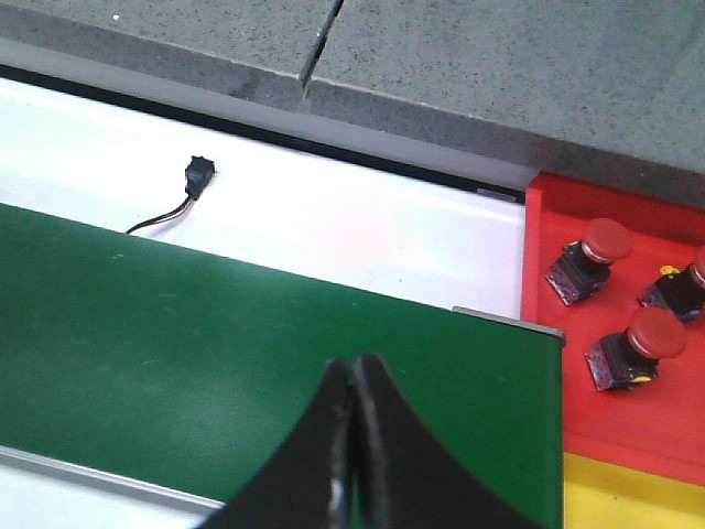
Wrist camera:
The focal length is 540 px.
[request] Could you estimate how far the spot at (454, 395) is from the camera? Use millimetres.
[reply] Roughly 338 millimetres.
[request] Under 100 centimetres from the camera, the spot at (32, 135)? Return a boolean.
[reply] true
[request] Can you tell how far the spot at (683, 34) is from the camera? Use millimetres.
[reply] It's 549 millimetres away.
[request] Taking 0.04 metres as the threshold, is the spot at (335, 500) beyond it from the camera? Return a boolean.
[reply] true
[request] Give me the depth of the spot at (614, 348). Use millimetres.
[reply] 399 millimetres or so.
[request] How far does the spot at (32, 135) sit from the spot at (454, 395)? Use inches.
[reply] They're about 17.6 inches apart.
